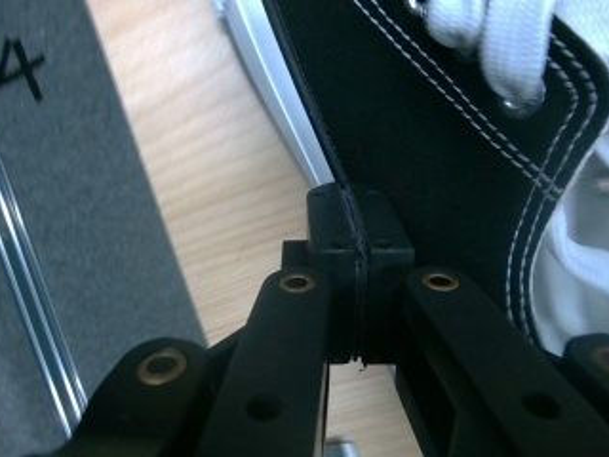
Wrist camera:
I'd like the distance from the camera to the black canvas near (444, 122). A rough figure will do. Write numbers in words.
Eleven centimetres.
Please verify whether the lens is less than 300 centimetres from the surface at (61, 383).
Yes.
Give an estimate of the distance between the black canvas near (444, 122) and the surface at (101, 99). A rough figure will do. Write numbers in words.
One hundred four centimetres.
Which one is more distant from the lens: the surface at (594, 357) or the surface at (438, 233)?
The surface at (438, 233).
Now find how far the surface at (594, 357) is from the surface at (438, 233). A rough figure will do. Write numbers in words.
Six centimetres.
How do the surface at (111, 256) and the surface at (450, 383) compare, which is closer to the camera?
The surface at (450, 383).
